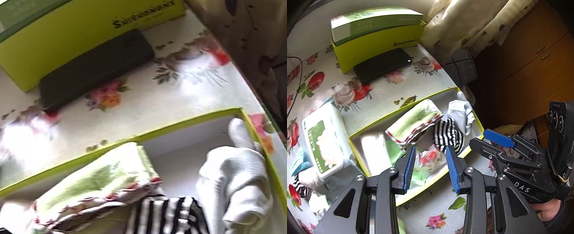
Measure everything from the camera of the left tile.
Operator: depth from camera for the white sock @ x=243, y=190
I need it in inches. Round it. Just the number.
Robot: 7
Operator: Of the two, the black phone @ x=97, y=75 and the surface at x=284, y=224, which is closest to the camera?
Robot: surface at x=284, y=224
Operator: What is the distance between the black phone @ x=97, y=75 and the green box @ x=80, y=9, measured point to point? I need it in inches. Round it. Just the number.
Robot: 4
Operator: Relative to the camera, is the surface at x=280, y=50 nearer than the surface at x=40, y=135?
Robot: no
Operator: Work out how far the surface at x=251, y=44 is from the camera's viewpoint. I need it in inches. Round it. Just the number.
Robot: 16
